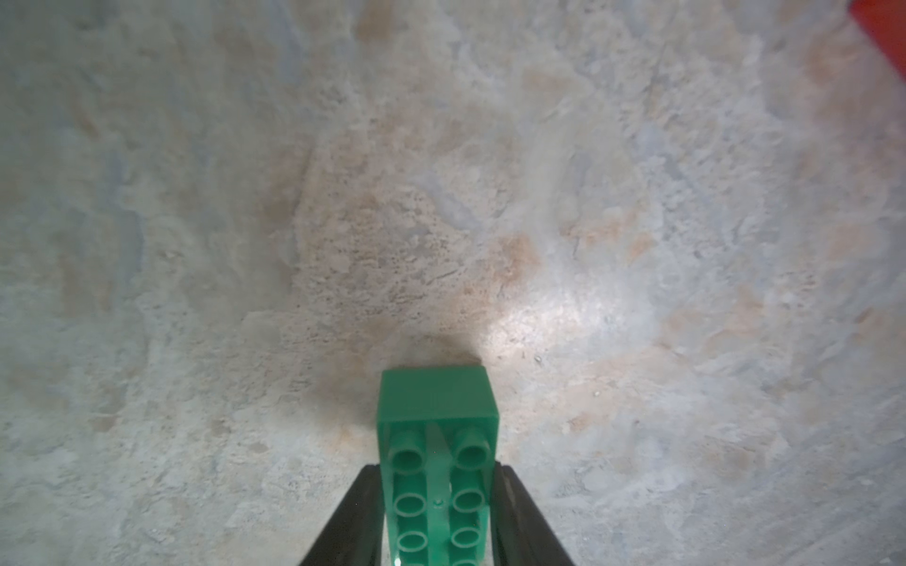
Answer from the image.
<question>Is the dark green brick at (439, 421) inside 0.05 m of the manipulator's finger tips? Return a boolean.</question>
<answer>true</answer>
